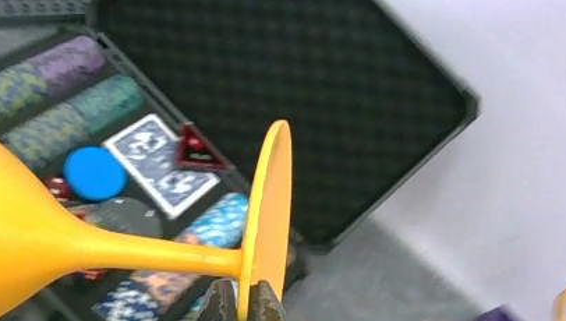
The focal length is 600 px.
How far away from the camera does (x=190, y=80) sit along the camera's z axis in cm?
59.8

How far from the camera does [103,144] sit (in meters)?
0.522

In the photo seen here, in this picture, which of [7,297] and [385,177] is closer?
[7,297]

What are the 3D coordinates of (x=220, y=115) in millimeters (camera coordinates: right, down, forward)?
(-62, -43, 597)

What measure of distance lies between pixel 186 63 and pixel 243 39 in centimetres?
6.1

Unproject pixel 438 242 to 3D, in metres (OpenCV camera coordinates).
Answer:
(0.188, 0.101, 0.739)

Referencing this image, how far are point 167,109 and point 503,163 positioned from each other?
352 mm

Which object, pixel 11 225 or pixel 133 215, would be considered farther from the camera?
pixel 133 215

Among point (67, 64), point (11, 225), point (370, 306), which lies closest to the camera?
point (11, 225)

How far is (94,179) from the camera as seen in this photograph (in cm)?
49.9

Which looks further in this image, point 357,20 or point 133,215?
point 357,20

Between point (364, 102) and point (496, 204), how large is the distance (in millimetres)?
214

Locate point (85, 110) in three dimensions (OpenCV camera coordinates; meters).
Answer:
(-0.171, -0.042, 0.518)

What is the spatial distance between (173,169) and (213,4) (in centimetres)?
16.7

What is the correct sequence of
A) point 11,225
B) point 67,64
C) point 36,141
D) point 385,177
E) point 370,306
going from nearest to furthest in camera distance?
point 11,225 < point 36,141 < point 67,64 < point 385,177 < point 370,306

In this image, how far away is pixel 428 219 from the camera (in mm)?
728

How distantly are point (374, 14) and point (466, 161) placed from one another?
0.201 meters

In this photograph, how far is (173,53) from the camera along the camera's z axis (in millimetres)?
600

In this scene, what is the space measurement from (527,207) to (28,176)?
605 millimetres

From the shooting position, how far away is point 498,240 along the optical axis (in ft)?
2.300

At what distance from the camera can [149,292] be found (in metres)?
0.456

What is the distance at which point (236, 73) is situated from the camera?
1.951 ft

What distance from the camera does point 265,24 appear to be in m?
0.587
